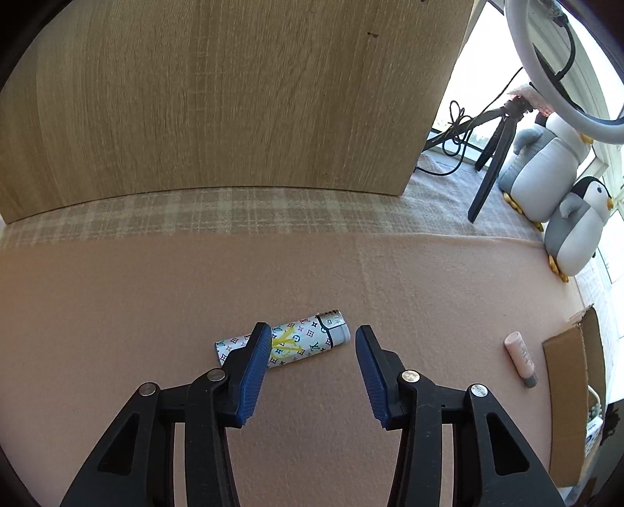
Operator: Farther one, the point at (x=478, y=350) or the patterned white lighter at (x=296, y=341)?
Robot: The point at (x=478, y=350).
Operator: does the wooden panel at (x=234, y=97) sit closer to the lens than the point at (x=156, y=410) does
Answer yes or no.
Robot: No.
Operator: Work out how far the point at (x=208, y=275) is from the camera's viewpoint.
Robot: Roughly 16 cm.
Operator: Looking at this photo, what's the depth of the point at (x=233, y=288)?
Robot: Roughly 16 cm.
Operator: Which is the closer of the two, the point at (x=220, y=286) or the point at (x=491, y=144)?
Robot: The point at (x=220, y=286).
